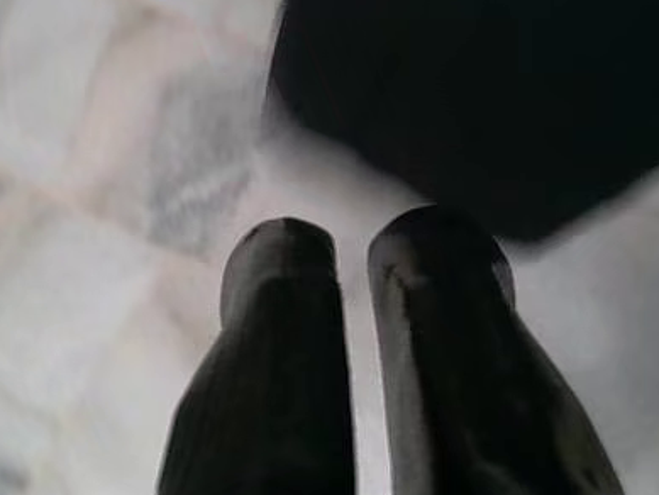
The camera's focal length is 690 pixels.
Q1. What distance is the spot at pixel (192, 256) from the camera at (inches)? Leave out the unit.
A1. 29.6

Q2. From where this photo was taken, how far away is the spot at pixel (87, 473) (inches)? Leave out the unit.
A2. 29.7

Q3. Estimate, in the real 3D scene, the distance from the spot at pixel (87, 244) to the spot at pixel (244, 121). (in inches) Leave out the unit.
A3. 9.0

